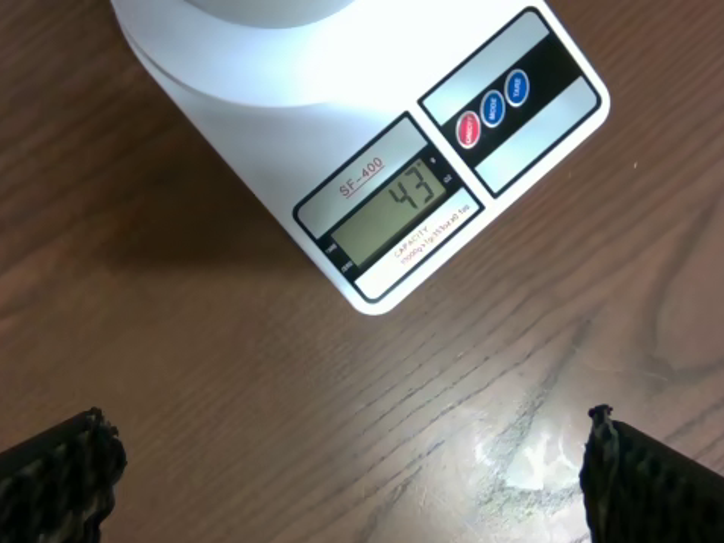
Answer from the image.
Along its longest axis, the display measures 5 cm.
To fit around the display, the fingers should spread 2 cm.
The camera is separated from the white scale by 21 cm.
